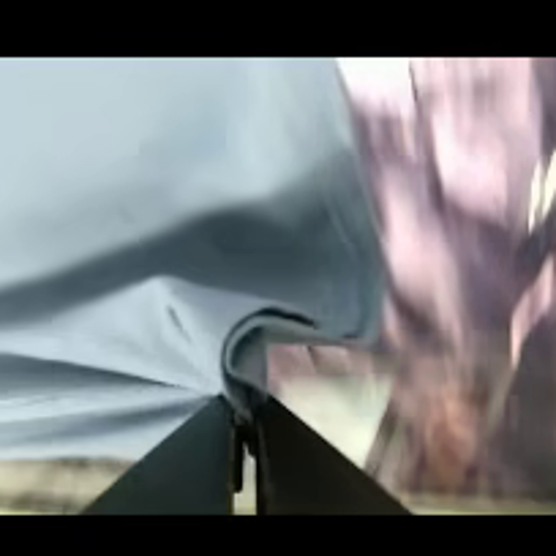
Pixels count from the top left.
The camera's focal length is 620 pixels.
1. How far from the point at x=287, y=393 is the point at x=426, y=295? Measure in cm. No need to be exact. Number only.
8
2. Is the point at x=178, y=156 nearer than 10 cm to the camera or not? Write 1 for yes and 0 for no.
0
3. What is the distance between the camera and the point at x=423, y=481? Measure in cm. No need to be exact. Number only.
27
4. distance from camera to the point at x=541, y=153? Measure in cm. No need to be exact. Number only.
19
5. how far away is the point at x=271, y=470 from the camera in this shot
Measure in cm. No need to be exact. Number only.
12
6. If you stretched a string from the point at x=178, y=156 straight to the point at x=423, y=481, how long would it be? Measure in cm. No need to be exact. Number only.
17
